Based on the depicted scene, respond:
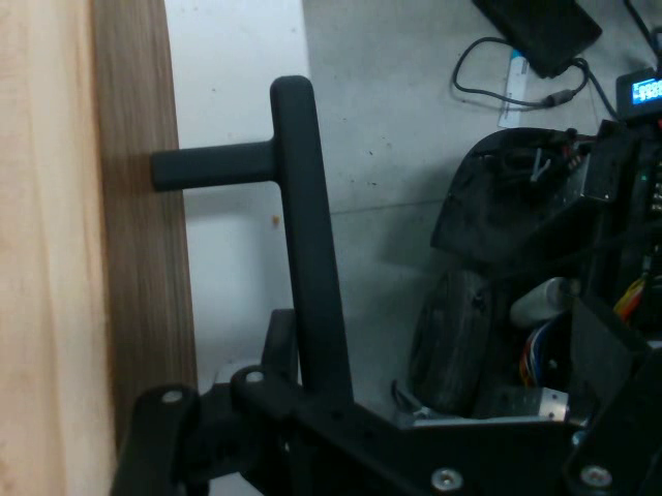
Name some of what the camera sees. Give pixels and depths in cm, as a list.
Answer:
- bar (305, 238): 18.2 cm

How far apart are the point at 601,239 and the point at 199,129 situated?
1.208 feet

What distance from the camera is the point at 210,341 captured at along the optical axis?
0.250 metres

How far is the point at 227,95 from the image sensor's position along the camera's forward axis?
0.889 ft

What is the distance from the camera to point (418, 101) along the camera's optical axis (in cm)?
76.8

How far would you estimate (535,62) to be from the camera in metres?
0.779

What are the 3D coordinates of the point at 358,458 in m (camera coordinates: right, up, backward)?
(0.004, -0.035, -0.104)

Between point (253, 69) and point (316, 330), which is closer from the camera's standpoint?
point (316, 330)

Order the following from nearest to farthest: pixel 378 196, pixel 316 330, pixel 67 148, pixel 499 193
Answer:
pixel 67 148 < pixel 316 330 < pixel 499 193 < pixel 378 196

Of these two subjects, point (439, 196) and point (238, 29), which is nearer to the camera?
point (238, 29)

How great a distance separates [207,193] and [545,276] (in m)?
0.421

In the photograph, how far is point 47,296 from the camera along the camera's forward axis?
0.122 m

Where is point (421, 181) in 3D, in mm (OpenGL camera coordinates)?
(107, 79, -748)

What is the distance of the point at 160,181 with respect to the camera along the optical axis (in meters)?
0.189

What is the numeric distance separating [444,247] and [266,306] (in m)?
0.406

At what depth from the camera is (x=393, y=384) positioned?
0.690m

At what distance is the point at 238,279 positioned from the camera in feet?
0.835

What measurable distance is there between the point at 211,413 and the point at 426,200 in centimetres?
63.3
